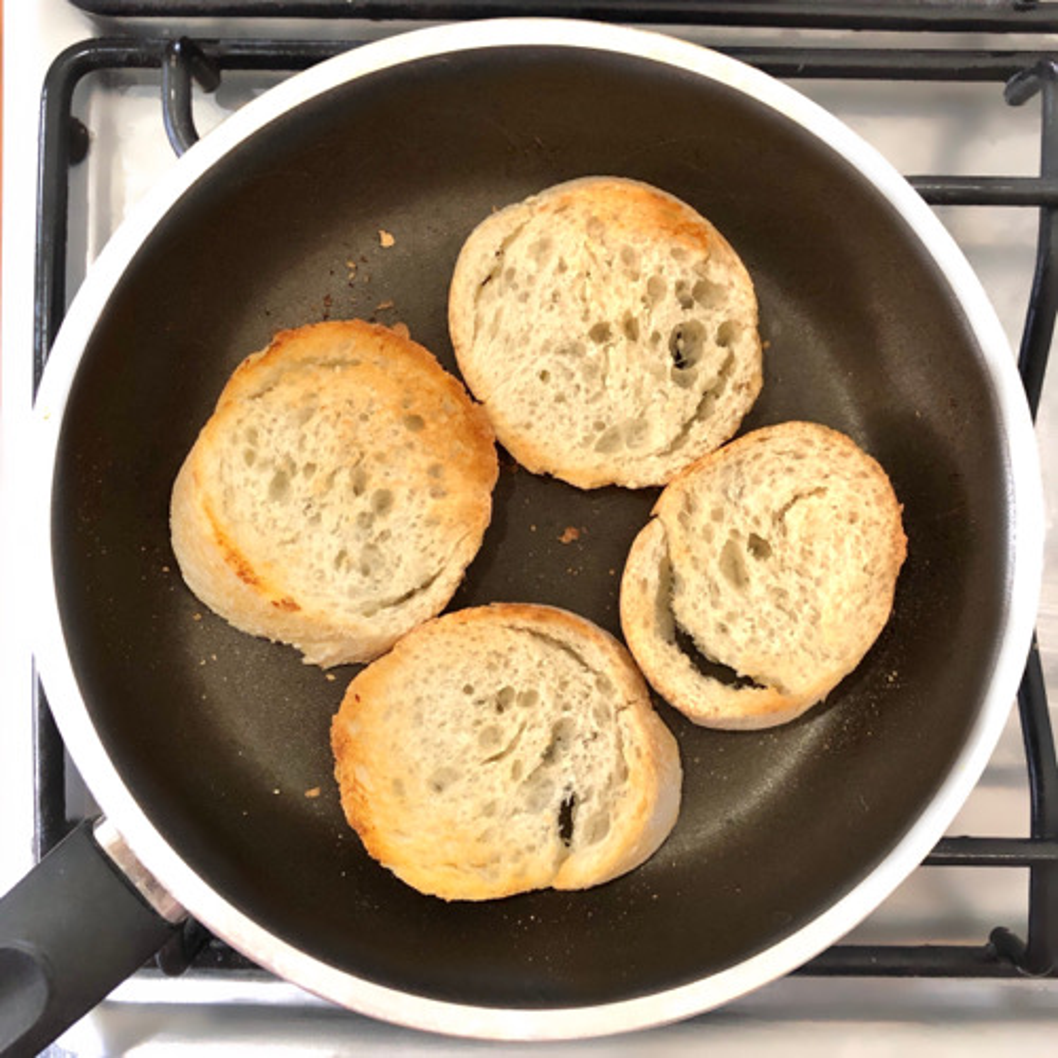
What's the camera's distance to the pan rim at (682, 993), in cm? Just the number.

38.6

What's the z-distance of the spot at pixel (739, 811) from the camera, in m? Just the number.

0.426

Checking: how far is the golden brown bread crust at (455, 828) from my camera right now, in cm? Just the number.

40.2

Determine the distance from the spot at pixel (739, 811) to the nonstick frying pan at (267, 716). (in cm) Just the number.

12.8

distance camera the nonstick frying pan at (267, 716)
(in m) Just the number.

0.424

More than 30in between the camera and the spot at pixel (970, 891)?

No.

